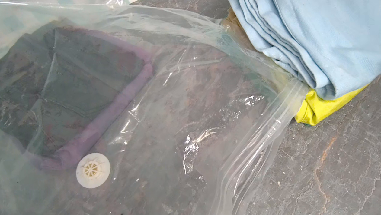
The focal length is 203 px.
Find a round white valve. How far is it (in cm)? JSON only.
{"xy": [92, 170], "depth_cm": 34.8}
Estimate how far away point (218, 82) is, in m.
0.415
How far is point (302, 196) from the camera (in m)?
0.322
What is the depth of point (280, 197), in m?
0.322
